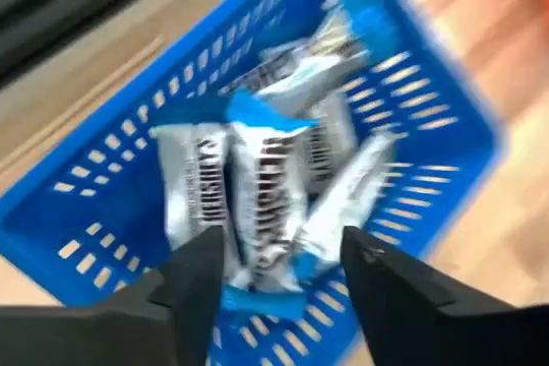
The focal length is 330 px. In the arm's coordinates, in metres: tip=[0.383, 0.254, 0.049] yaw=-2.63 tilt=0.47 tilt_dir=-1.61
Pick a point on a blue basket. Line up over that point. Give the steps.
Blue basket: at (74, 223)
Going straight down, the gripper lands at: (277, 239)
Error right in the picture ≈ -0.070 m
Error up in the picture ≈ 0.007 m
Picture right, in the arm's axes = (cos(yaw), sin(yaw)) = (cos(-2.63), sin(-2.63)) = (-0.872, -0.490)
Picture up, in the arm's axes = (-sin(yaw), cos(yaw)) = (0.490, -0.872)
Move = error right * picture right + error up * picture up = -0.070 * (-0.872, -0.490) + 0.007 * (0.490, -0.872) = (0.064, 0.028) m
Target = tip + move = (0.383, 0.254) + (0.064, 0.028) = (0.447, 0.282) m
Length of the move = sqrt(0.064^2 + 0.028^2) = 0.070 m
Lined up to begin with (within 0.02 m)? 0.070 >= 0.02, so no
